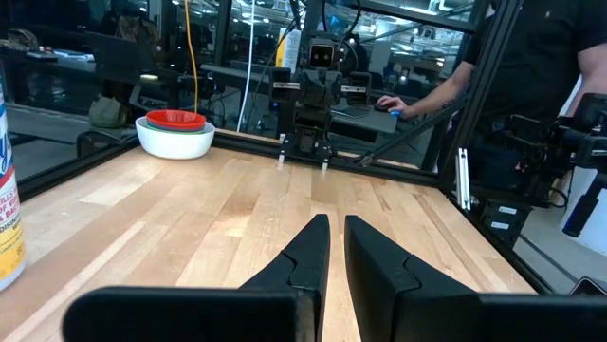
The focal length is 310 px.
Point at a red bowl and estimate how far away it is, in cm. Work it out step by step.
Pixel: (172, 119)
Endpoints: (146, 117), (204, 121)
Apparent span = sqrt((204 - 146)^2 + (121 - 117)^2) = 58 px
True span ≈ 11.9 cm
Depth = focal length * true span / apparent span = 310 * 11.9 / 58 = 63.6 cm
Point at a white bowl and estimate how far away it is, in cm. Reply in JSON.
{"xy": [169, 145], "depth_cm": 60.9}
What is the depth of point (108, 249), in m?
0.35
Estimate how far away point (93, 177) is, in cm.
49.8
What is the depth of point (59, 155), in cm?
245.9
